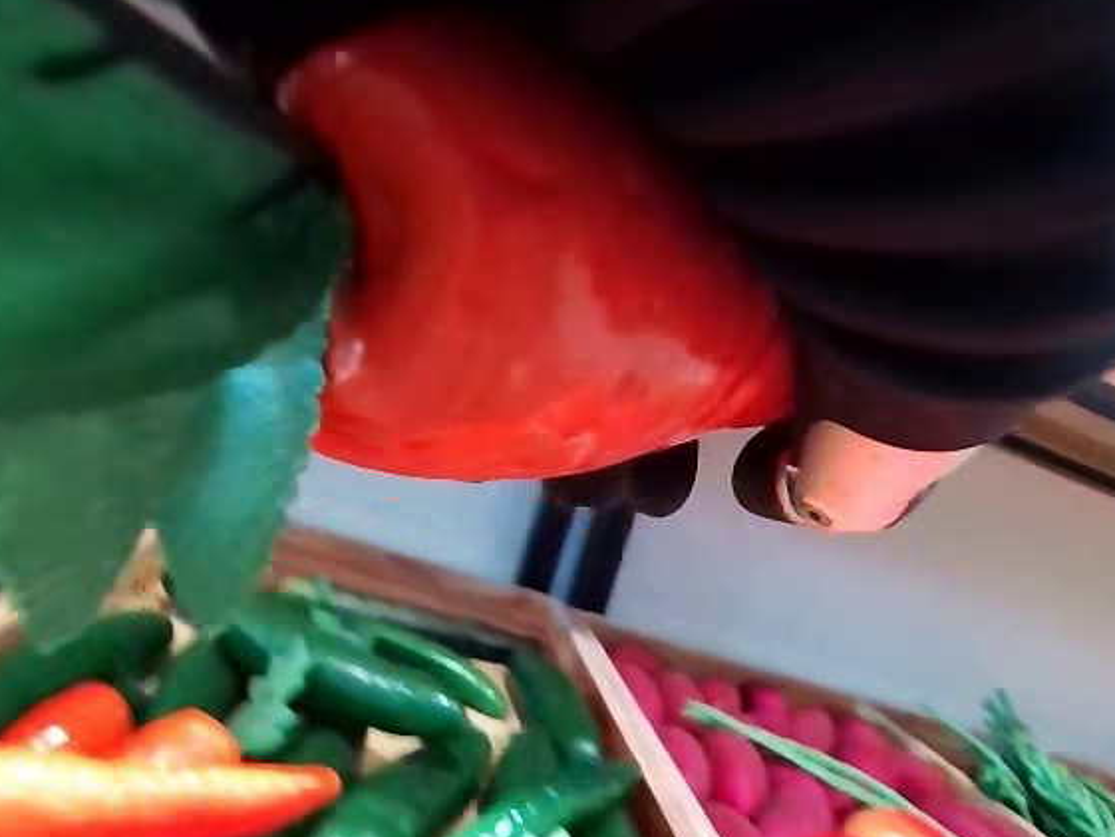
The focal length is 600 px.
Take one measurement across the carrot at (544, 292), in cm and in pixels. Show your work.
Real span ≈ 5.6 cm
Opposite edges: (527, 61), (559, 475)
Apparent span = √((559 - 527)² + (475 - 61)²) = 415 px
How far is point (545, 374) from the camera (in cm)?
8.0
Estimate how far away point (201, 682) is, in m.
0.262
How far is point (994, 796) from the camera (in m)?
0.472
